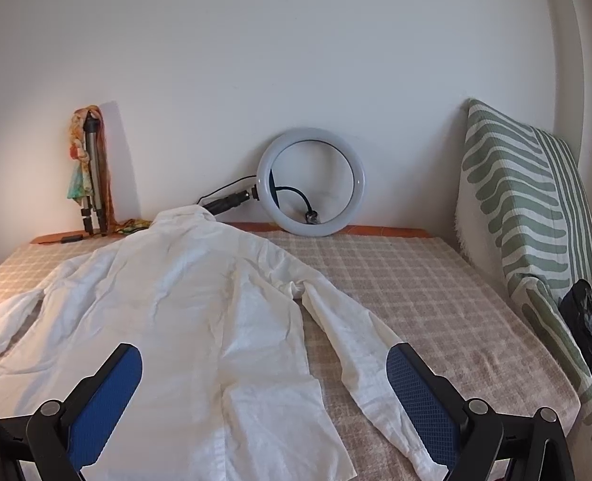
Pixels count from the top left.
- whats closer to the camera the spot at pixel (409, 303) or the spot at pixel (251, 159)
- the spot at pixel (409, 303)
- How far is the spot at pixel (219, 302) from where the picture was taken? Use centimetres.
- 39 cm
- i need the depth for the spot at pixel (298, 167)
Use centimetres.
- 65 cm
